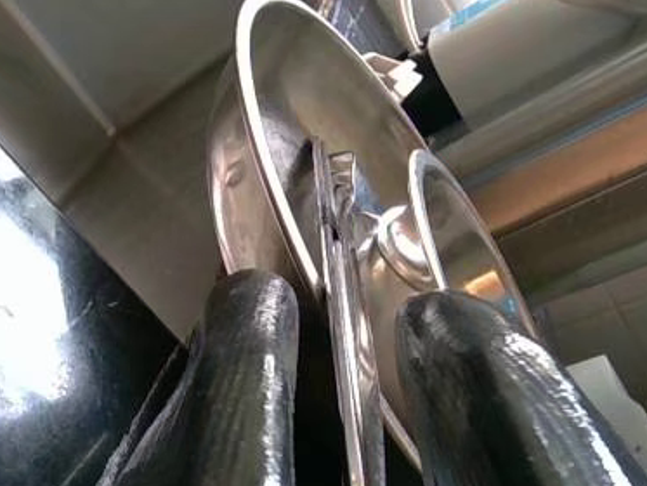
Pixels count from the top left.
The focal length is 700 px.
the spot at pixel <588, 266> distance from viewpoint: 38.6 cm
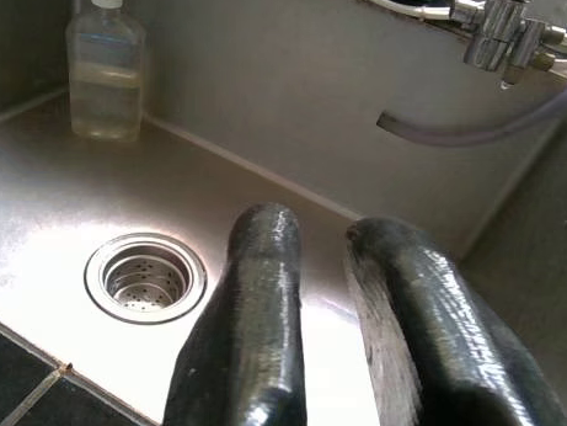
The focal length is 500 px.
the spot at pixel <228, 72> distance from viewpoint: 52.8 cm
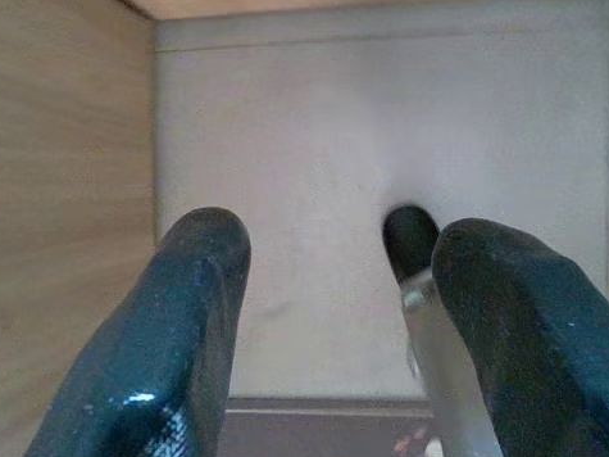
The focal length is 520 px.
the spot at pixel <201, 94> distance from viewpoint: 67.7 cm
